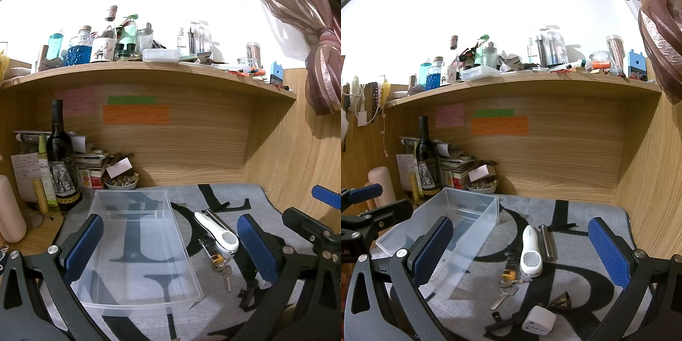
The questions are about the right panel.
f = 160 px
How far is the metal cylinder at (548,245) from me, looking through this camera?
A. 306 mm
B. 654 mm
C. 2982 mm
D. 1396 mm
A
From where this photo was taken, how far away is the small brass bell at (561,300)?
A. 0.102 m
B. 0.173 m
B
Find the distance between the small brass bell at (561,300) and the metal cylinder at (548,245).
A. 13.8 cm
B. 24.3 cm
A
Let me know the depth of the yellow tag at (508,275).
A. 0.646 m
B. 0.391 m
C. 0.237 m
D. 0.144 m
C
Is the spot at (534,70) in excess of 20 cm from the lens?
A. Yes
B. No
A
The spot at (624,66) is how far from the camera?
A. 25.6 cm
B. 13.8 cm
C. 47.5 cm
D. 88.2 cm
A
